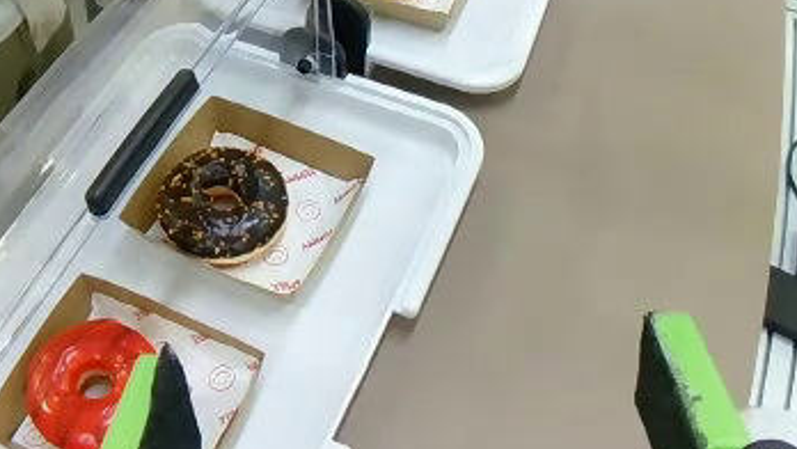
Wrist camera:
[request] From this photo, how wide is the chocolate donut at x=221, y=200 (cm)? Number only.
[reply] 9.1
